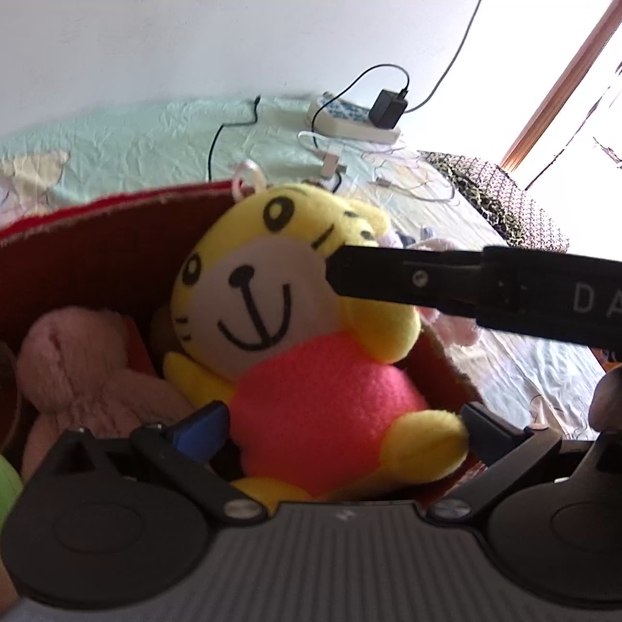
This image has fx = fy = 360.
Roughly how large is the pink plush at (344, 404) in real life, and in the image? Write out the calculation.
Physical span: about 8.4 cm
Edges: (241, 453), (406, 375)
Apparent span = sqrt((406 - 241)^2 + (453 - 375)^2) = 183 px
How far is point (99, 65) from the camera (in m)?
0.318
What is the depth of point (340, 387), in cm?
14.5
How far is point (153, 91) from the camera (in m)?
0.420
